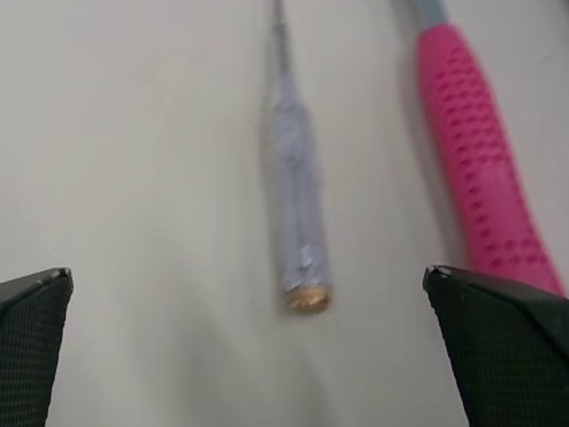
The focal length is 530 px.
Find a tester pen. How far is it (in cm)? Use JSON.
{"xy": [294, 207], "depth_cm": 15.5}
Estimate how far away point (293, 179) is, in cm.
16.0
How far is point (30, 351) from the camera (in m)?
0.080
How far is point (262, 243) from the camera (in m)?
0.160
